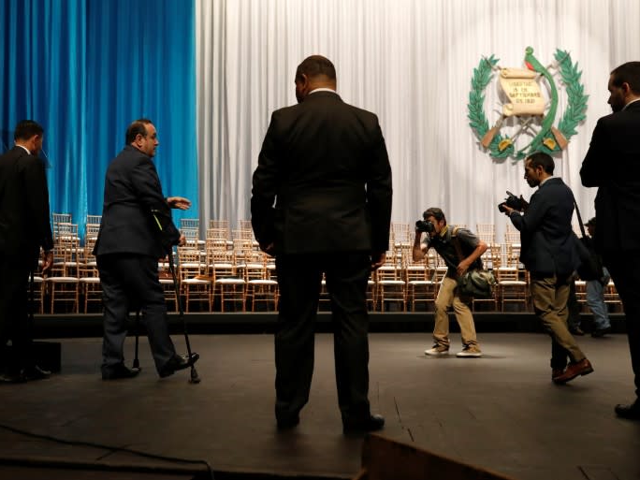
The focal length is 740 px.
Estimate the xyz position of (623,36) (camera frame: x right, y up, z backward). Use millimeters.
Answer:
(5183, 3466, -12564)

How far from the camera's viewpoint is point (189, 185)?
12.2m

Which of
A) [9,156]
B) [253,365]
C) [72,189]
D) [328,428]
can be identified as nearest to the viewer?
[328,428]

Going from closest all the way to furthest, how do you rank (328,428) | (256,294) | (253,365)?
1. (328,428)
2. (253,365)
3. (256,294)

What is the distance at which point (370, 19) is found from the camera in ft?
41.5

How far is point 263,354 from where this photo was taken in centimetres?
572

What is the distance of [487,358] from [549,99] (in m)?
8.16

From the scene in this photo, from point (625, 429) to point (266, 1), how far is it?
11.1 meters

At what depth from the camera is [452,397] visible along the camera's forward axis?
11.8 ft

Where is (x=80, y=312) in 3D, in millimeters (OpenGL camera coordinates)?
(-3015, -905, -9309)

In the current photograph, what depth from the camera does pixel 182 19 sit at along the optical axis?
12451 millimetres

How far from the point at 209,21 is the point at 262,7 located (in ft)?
3.09

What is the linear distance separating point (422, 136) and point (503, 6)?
2659mm

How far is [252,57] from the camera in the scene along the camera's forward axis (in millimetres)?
12542

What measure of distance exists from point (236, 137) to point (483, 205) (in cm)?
431

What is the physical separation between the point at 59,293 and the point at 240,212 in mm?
3682

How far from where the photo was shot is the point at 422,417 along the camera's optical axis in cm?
305

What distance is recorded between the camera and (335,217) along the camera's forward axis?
2.74m

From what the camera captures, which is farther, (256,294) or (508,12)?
(508,12)

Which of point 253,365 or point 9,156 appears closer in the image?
point 9,156

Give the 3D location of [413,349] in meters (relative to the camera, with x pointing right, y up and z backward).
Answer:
(0.77, -0.90, -6.08)

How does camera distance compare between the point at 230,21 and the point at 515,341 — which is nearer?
the point at 515,341

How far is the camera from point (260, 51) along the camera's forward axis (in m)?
12.6
